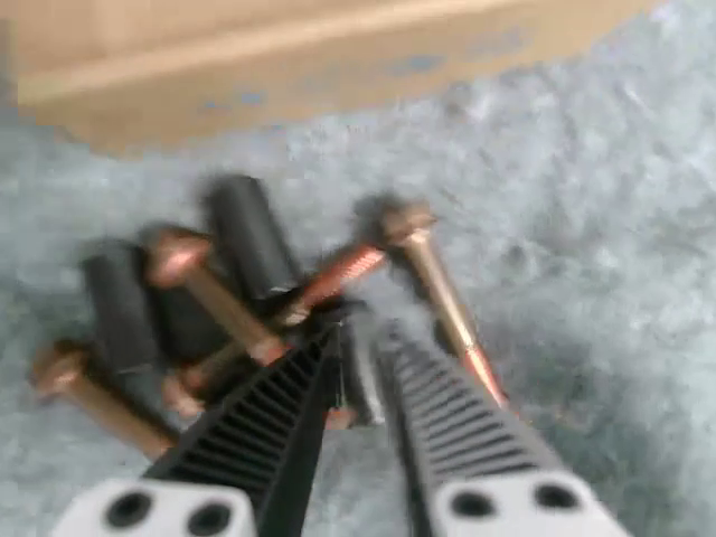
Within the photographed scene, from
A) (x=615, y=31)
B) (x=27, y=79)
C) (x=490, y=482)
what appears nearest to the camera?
(x=490, y=482)

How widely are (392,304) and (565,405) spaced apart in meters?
0.061

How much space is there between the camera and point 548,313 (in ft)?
0.510

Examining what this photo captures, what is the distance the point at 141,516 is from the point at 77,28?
121 millimetres

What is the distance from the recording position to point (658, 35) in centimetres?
16.0

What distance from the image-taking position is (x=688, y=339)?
0.511ft

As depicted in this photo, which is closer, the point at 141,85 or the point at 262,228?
the point at 141,85

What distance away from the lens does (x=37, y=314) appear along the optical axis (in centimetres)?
15.4

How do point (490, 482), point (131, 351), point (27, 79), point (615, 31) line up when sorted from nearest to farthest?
point (490, 482) → point (27, 79) → point (131, 351) → point (615, 31)

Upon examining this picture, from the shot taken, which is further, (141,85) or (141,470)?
(141,470)

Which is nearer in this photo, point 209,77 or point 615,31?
point 209,77

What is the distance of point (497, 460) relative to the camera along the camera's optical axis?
3.22 inches

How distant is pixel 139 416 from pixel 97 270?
44 millimetres

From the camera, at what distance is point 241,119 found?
5.63 inches

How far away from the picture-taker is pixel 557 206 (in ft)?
0.515

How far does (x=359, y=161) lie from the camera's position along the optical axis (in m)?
0.157

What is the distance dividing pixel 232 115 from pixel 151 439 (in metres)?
0.094

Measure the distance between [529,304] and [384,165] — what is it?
0.062 meters

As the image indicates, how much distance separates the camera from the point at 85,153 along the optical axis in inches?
6.16

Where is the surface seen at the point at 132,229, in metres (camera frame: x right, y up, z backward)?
(-0.069, 0.012, -0.156)

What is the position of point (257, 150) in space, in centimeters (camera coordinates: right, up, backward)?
(-3.1, 3.7, -15.7)

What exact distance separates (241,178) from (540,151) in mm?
92

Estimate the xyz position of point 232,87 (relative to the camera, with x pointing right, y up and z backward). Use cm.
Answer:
(-3.0, 4.2, -11.9)
